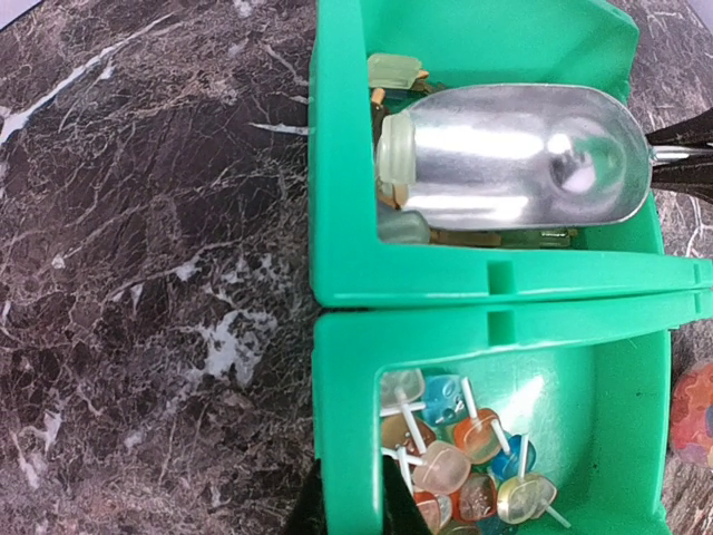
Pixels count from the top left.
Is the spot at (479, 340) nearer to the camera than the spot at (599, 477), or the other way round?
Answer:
spot at (479, 340)
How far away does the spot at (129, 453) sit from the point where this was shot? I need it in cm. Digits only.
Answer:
12.6
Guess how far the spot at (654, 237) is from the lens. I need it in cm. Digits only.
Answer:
13.6
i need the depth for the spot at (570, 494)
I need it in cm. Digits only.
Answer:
14.9
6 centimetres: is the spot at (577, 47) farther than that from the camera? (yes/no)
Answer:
Yes
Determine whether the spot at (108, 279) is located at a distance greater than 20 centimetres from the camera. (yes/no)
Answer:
No
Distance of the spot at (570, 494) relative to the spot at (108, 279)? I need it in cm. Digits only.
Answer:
23.9
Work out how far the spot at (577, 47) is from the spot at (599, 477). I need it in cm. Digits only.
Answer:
20.8
